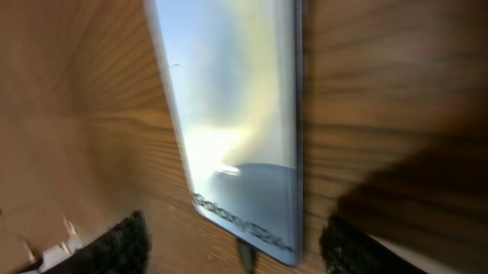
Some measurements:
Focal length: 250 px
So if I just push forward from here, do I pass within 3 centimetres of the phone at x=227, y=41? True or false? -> false
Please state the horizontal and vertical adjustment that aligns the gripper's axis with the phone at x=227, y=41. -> 0.5 centimetres left, then 6.5 centimetres up
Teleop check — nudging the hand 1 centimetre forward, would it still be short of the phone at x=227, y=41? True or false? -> true
